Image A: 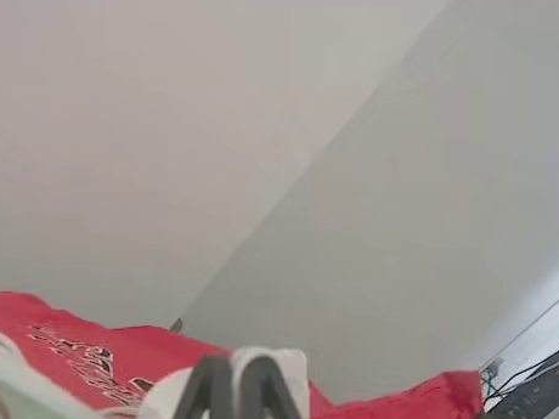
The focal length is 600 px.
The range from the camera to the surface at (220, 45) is 574 mm.
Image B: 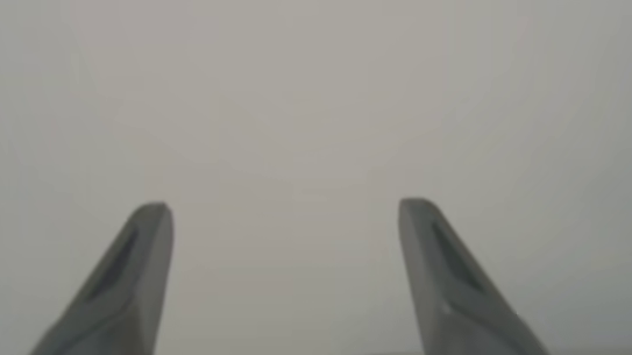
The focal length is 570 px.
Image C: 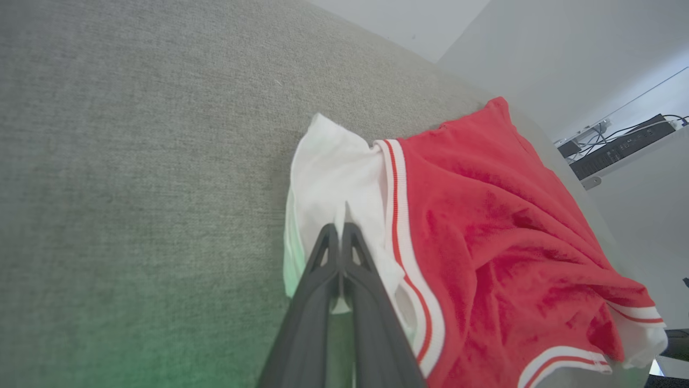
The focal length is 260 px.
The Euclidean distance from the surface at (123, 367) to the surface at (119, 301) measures 20 mm.
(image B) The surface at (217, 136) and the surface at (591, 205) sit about 394 mm from each other.
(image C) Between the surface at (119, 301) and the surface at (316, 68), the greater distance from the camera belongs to the surface at (316, 68).
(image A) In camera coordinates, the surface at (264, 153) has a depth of 669 mm.
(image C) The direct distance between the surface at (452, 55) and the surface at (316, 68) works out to 629 mm.
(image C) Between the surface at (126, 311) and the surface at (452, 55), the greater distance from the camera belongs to the surface at (452, 55).
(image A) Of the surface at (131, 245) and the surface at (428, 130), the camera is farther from the surface at (428, 130).
